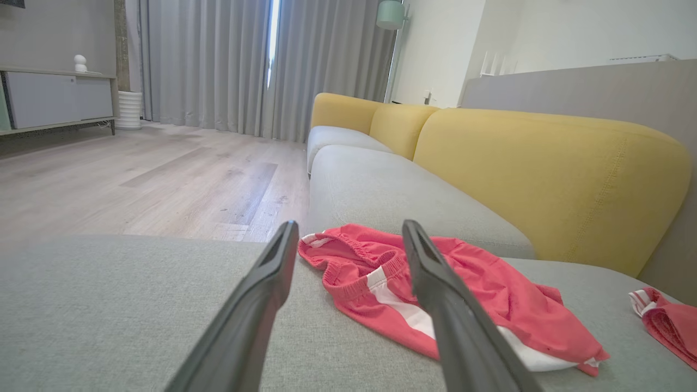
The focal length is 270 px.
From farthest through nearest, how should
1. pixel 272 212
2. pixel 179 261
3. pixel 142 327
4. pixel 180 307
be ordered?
pixel 272 212 > pixel 179 261 > pixel 180 307 > pixel 142 327

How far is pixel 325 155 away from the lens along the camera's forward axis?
129.9cm

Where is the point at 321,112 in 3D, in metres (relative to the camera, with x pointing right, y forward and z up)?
(-0.267, 2.664, 0.952)

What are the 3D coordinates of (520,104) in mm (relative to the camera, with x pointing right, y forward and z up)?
(830, 1264, 499)

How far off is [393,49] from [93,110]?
310.3 cm

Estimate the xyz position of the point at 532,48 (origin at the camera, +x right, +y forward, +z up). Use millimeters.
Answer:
(1086, 1526, 943)

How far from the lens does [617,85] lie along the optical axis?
0.844 meters

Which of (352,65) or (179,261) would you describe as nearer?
(179,261)

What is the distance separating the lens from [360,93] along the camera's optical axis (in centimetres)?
342.0

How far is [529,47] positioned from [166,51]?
351.2 centimetres

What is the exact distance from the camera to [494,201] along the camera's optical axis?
0.911 metres

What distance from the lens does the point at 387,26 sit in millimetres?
2798

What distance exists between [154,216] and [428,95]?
6.915ft

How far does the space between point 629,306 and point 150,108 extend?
13.416 ft

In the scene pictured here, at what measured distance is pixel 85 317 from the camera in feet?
0.712

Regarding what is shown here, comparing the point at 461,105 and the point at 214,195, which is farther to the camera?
the point at 461,105

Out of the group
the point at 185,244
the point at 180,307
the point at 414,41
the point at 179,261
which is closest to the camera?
the point at 180,307

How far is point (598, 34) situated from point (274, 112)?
10.008 ft

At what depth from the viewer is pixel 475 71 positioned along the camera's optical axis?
67.44 inches

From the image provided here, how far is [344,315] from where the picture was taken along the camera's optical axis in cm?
26.7

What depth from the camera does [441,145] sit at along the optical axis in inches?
52.62

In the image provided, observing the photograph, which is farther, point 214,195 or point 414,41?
point 414,41

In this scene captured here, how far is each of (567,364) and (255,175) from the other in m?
1.911
